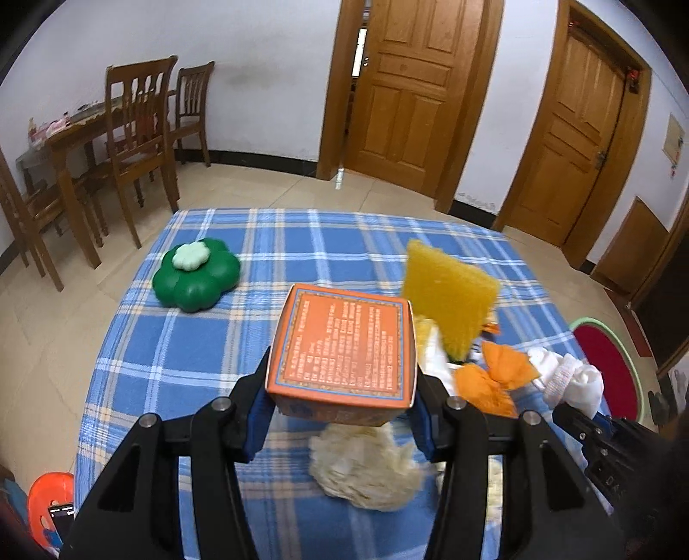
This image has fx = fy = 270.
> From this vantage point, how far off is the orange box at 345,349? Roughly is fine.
9 cm
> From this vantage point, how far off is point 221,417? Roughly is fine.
7 cm
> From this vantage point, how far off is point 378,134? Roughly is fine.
179 cm
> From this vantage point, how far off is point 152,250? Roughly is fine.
28 cm
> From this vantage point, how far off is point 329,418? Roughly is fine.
9 cm
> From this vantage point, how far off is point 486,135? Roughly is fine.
130 cm
